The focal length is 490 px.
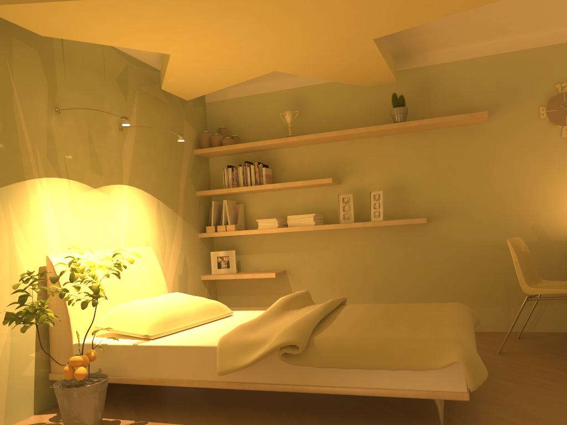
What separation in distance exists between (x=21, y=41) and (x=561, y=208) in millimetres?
4002

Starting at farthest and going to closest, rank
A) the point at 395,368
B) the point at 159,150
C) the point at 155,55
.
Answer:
1. the point at 159,150
2. the point at 155,55
3. the point at 395,368

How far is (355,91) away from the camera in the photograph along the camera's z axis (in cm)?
448

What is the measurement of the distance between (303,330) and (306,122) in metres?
2.71

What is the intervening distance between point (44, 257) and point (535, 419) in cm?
275

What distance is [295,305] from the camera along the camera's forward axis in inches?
126

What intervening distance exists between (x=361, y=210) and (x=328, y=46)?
5.41 ft

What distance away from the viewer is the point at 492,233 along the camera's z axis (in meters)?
4.08

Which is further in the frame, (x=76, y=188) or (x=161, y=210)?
(x=161, y=210)

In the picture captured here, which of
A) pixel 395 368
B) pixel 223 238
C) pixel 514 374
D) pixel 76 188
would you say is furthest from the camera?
pixel 223 238

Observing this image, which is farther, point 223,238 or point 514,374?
point 223,238

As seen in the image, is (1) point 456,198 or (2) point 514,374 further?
(1) point 456,198

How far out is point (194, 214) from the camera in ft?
15.1

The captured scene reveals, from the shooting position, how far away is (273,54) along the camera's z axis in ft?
11.0

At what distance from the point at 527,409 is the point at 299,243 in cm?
256

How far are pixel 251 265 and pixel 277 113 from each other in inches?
58.7

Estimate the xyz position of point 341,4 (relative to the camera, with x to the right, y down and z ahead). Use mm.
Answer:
(319, -1134, 2678)

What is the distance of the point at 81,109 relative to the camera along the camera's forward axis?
3300mm

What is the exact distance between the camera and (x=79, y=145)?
10.7 feet

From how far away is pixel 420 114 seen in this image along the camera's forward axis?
4.29 m

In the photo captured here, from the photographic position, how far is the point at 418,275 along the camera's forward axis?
427 cm

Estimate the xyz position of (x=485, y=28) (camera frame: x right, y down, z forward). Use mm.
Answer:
(1560, -1419, 3784)

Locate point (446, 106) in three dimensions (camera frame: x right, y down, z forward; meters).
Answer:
(1.40, -0.91, 4.22)
